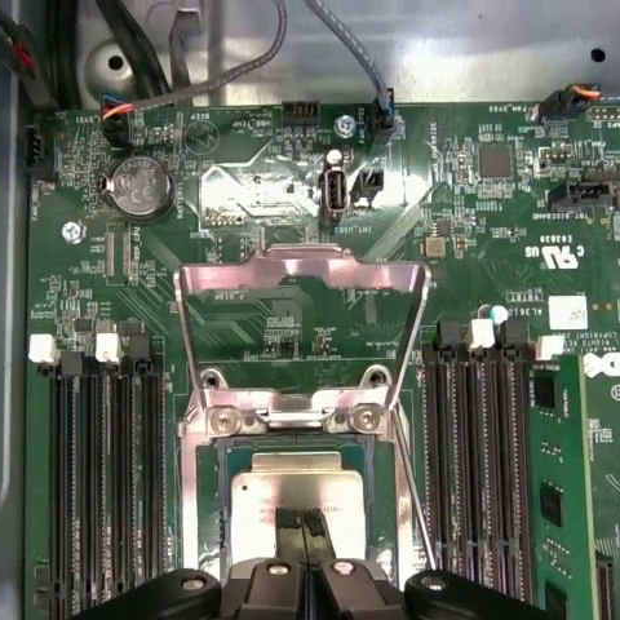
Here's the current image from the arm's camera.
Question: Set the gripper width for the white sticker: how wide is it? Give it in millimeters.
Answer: Maybe 14 mm.

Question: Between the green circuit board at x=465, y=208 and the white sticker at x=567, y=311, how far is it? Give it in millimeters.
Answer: Roughly 50 mm.

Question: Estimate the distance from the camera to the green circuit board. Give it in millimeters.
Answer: 176 mm or so.

